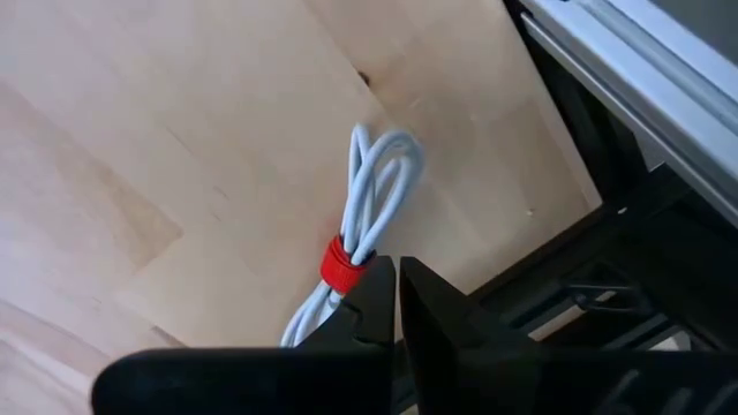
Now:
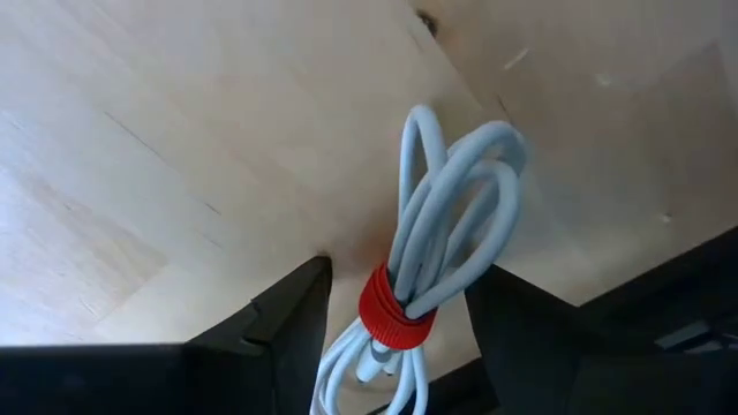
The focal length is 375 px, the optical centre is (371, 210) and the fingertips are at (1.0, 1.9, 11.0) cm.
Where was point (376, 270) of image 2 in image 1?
[332, 240]
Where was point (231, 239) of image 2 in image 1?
[233, 215]
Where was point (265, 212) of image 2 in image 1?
[260, 195]
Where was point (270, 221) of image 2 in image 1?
[262, 202]
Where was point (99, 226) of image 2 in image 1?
[139, 205]
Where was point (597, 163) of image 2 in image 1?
[477, 171]
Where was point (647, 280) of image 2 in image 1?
[532, 258]
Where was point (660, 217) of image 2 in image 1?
[525, 211]
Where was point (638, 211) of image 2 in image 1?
[510, 206]
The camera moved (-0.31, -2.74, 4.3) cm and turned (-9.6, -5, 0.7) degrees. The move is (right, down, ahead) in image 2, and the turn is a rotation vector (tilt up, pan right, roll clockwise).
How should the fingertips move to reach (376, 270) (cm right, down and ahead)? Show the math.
In image 1: (332, 240)
Lens distortion: small
Without the rotation = (332, 240) rotated by (9.6, 5, -0.7) degrees = (365, 177)
Disparity in y = 177 - 270 = -93 px
Pixels from centre = 177 - 210 = -33 px
Depth = (focal length × move down - pixels from centre × move ahead) / disparity = (375 × (-2.74) - (-33) × 4.3) / (-93) = (-1027.5 - (-141.9)) / (-93) = -885.6 / (-93) = 9.5 cm
Right of the camera = (x - centre x) × depth / focal length = (376 - 371) × 9.5 / 375 = 0.1 cm
Down from the camera = (y - centre y) × depth / focal length = (270 - 210) × 9.5 / 375 = 1.5 cm
Offset = (right, down, depth) - fingertips = (0.1, 1.5, 9.5) - (1.0, 1.9, 11.0) = (-0.9, -0.4, -1.5) cm
Would closing now pinch that exact spot? yes
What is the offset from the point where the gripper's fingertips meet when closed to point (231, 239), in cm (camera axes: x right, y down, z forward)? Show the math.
In image 1: (233, 215)
Lens distortion: small
Without the rotation = (233, 215) rotated by (9.6, 5, -0.7) degrees = (268, 154)
Disparity in y = 154 - 239 = -85 px
Pixels from centre = 154 - 210 = -56 px
Depth = (focal length × move down - pixels from centre × move ahead) / disparity = (375 × (-2.74) - (-56) × 4.3) / (-85) = (-1027.5 - (-240.8)) / (-85) = -786.7 / (-85) = 9.3 cm
Right of the camera = (x - centre x) × depth / focal length = (231 - 371) × 9.3 / 375 = -3.5 cm
Down from the camera = (y - centre y) × depth / focal length = (239 - 210) × 9.3 / 375 = 0.7 cm
Offset = (right, down, depth) - fingertips = (-3.5, 0.7, 9.3) - (1.0, 1.9, 11.0) = (-4.5, -1.2, -1.7) cm
Would closing now pinch that exact spot? maybe
